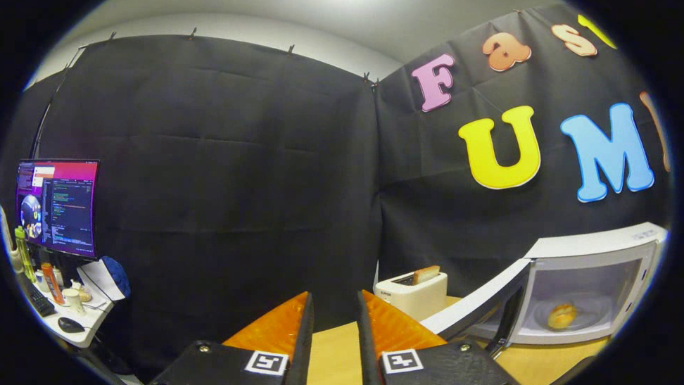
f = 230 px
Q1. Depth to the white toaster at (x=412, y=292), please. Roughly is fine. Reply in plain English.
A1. Roughly 447 millimetres from the viewpoint.

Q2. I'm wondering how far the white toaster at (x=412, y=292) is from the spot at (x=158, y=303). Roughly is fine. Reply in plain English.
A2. Around 860 millimetres, point to point.

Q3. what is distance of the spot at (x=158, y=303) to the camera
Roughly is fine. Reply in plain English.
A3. About 541 millimetres from the camera.

